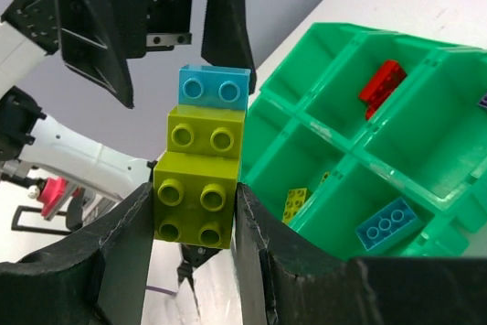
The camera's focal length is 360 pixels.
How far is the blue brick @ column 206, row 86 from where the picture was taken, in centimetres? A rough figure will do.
16 cm
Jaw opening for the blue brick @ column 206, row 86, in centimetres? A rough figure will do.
2 cm
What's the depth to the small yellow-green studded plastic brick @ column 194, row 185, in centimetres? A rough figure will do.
13 cm
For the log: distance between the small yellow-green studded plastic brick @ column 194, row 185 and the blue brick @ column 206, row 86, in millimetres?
47 mm
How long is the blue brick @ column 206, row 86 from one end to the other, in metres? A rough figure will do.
0.03 m
